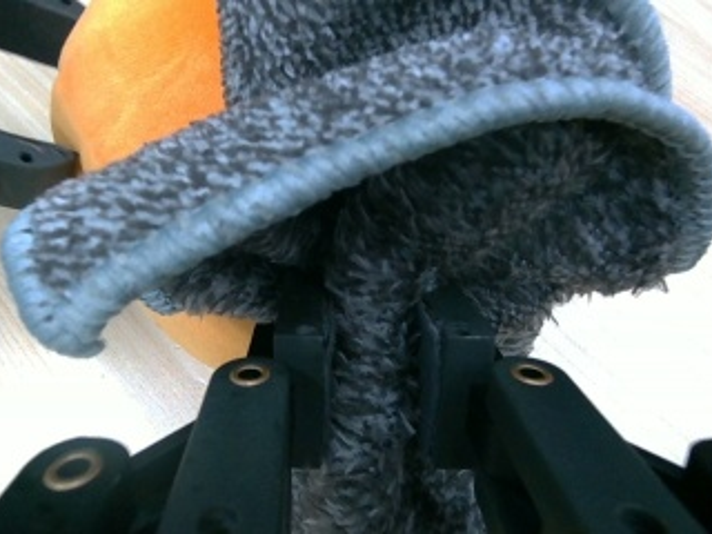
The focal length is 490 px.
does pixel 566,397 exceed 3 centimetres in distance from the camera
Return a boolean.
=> true
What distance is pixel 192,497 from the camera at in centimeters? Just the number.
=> 4.7
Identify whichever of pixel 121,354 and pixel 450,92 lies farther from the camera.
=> pixel 121,354
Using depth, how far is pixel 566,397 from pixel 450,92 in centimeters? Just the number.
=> 4.3
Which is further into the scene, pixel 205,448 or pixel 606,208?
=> pixel 606,208
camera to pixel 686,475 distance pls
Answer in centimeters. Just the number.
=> 6.0
